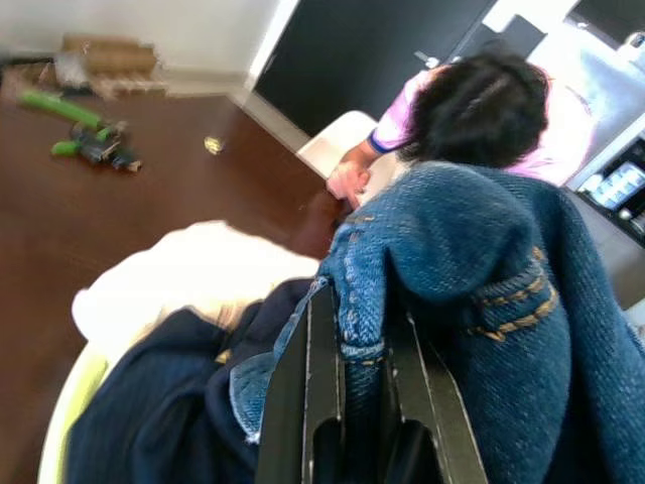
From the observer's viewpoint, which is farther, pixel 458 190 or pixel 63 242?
pixel 63 242

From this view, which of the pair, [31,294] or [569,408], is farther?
[31,294]

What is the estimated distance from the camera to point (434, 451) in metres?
0.062

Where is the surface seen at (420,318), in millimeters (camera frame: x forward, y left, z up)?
(87, -20, -17)

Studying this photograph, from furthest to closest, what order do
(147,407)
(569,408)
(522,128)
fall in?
(522,128) → (147,407) → (569,408)

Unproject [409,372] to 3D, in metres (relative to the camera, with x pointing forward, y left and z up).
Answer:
(0.072, -0.015, -0.024)

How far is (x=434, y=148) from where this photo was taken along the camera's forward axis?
0.652m

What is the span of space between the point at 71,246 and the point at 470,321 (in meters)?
0.439

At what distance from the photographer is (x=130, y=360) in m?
0.208

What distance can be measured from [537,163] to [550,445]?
776 mm

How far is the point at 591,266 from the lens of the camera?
0.311 ft

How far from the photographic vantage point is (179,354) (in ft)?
0.708

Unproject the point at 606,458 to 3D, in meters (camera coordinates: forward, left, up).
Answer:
(0.090, -0.061, -0.048)

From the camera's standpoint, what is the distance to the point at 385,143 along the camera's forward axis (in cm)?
86.1

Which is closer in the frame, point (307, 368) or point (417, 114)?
point (307, 368)

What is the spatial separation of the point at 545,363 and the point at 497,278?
0.060 ft

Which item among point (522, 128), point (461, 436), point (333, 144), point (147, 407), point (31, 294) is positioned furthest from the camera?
point (333, 144)

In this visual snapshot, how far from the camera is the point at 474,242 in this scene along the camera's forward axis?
0.265 ft

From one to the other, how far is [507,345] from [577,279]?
0.029m

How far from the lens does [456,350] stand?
0.283 ft

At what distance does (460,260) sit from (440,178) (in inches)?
0.72

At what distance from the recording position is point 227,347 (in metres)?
0.252

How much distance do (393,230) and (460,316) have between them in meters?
0.023
